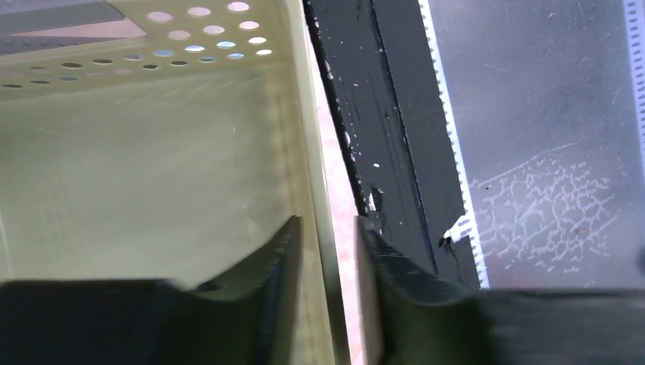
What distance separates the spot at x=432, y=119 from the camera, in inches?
13.2 in.

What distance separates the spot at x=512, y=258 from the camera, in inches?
15.4 in.

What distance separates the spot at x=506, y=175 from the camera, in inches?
15.0 in.

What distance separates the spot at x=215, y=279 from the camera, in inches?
3.1 in.

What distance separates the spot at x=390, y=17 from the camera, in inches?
12.3 in.

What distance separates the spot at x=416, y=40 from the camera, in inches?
12.8 in.

